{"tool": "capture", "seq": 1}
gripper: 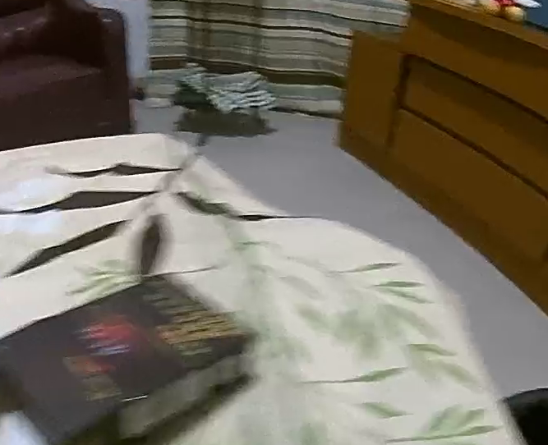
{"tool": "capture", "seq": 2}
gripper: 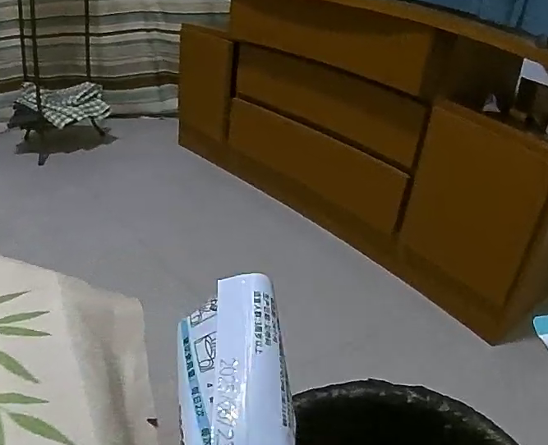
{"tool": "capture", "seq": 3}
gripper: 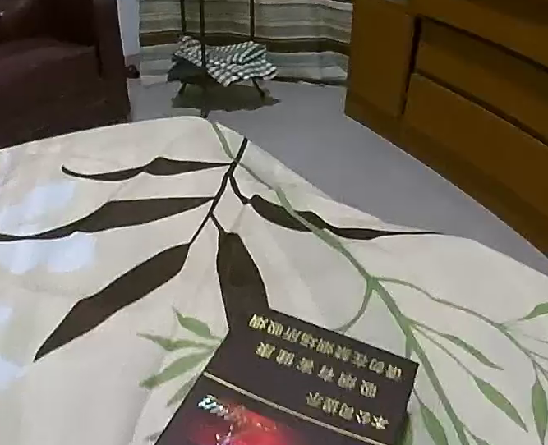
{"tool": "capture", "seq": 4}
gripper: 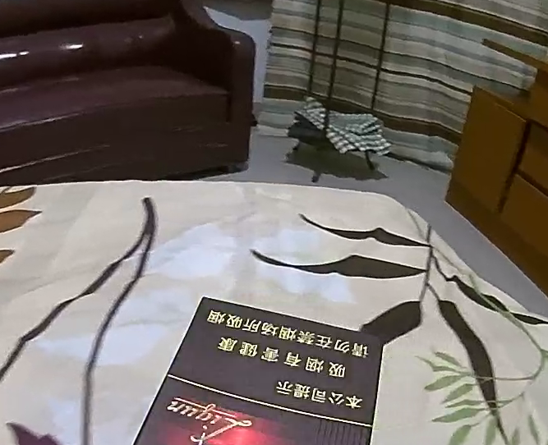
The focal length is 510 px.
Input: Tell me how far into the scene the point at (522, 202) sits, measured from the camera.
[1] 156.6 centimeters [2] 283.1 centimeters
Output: [1] 156.6 centimeters
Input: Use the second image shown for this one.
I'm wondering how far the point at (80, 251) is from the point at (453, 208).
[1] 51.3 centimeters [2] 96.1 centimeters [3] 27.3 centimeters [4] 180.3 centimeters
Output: [2] 96.1 centimeters
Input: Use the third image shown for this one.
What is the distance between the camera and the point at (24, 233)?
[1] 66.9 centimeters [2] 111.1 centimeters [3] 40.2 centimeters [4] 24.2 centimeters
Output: [4] 24.2 centimeters
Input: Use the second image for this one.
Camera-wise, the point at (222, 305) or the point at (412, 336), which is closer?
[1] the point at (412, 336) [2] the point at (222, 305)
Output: [2] the point at (222, 305)
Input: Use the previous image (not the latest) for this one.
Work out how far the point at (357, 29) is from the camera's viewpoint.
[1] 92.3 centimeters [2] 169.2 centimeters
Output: [2] 169.2 centimeters
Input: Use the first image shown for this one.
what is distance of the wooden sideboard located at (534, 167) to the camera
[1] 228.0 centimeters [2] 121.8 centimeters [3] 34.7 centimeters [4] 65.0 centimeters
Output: [2] 121.8 centimeters
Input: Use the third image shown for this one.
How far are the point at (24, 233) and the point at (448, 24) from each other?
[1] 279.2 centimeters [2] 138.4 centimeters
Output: [2] 138.4 centimeters
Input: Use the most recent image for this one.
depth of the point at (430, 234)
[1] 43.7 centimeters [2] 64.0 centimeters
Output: [1] 43.7 centimeters
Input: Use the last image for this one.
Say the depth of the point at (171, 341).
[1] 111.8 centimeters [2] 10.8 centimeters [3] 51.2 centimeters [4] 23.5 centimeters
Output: [4] 23.5 centimeters
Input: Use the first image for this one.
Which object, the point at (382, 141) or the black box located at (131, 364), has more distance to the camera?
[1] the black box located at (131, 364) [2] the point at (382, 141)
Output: [2] the point at (382, 141)
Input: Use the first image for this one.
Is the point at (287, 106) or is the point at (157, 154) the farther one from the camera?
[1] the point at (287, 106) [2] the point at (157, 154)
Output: [1] the point at (287, 106)
